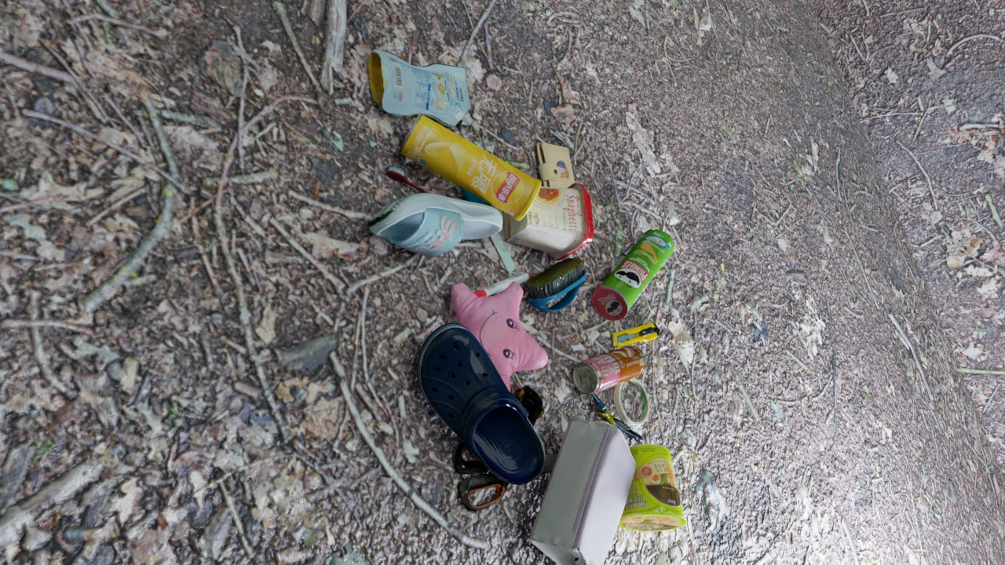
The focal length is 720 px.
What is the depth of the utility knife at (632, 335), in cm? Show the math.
Edge pixels: (611, 341), (659, 329)
Real size across the line of sight ≈ 9.2 cm
Size in pixels = √((659 − 611)² + (341 − 329)²) = 49 px
Depth = focal length × real size ÷ size in pixels = 720 × 9.2 ÷ 49 = 135.2 cm
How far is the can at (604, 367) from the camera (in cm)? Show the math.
Edge pixels: (573, 382), (645, 357)
Real size across the line of sight ≈ 13.0 cm
Size in pixels = √((645 − 573)² + (382 − 357)²) = 76 px
Depth = focal length × real size ÷ size in pixels = 720 × 13.0 ÷ 76 = 123.2 cm
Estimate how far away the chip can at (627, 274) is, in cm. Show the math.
Edge pixels: (664, 231), (601, 316)
Real size across the line of sight ≈ 20.0 cm
Size in pixels = √((664 − 601)² + (316 − 231)²) = 106 px
Depth = focal length × real size ÷ size in pixels = 720 × 20.0 ÷ 106 = 135.8 cm
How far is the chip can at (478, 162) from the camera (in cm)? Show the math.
Edge pixels: (409, 132), (533, 202)
Real size across the line of sight ≈ 21.7 cm
Size in pixels = √((533 − 409)² + (202 − 132)²) = 142 px
Depth = focal length × real size ÷ size in pixels = 720 × 21.7 ÷ 142 = 110.0 cm
